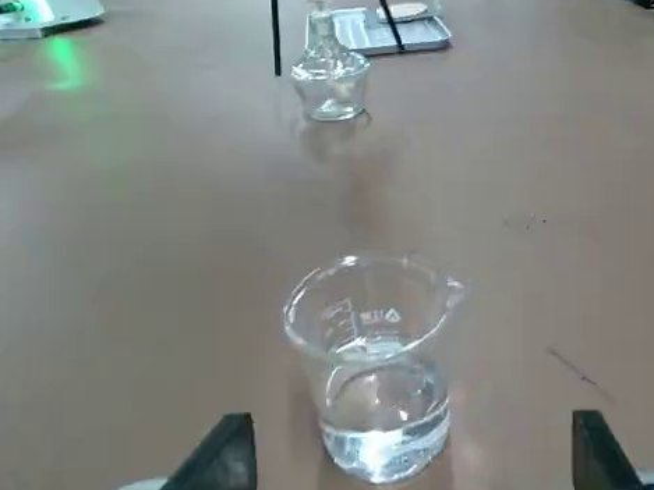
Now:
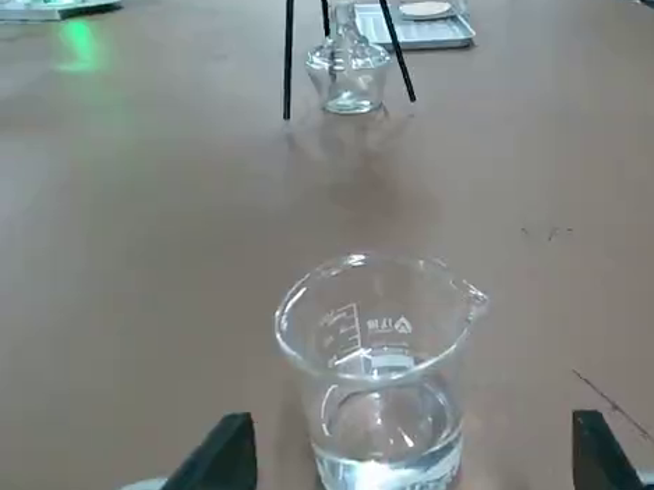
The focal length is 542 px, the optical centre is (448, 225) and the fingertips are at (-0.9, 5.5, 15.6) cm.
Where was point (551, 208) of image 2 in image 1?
[528, 201]
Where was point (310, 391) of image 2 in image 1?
[315, 376]
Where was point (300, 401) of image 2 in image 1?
[307, 385]
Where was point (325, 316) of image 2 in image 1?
[325, 311]
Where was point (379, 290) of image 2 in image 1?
[370, 286]
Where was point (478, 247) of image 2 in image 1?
[460, 241]
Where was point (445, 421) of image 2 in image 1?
[433, 395]
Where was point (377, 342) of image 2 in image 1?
[371, 332]
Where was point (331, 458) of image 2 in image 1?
[337, 433]
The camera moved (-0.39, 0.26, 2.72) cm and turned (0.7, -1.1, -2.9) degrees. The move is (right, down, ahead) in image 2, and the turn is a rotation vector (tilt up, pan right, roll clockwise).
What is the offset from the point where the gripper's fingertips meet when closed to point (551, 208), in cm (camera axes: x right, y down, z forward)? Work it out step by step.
Same point in image 1: (528, 201)
Lens distortion: small, but there's too little parallax to triangulate reliably
Depth by eye: about 35.4 cm
Right of the camera = (x - centre x) * depth / focal length = (551 - 448) * 35.4 / 542 = 6.7 cm
Down from the camera = (y - centre y) * depth / focal length = (208 - 225) * 35.4 / 542 = -1.1 cm
From the fingertips = (right, down, depth) - fingertips = (6.7, -1.1, 35.4) - (-0.9, 5.5, 15.6) = (7.6, -6.6, 19.8) cm
Between the fingers? no
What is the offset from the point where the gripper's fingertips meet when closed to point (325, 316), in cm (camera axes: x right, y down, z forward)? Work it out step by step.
Same point in image 1: (325, 311)
Lens distortion: small
Without the rotation = (325, 311) rotated by (-0.7, 1.1, 2.9) degrees = (331, 311)
Shift in x = 331 - 325 = 6 px, too small to triangulate
Depth by eye: about 18.6 cm
Right of the camera = (x - centre x) * depth / focal length = (325 - 448) * 18.6 / 542 = -4.2 cm
Down from the camera = (y - centre y) * depth / focal length = (316 - 225) * 18.6 / 542 = 3.1 cm
From the fingertips = (right, down, depth) - fingertips = (-4.2, 3.1, 18.6) - (-0.9, 5.5, 15.6) = (-3.3, -2.4, 3.0) cm
Between the fingers? no
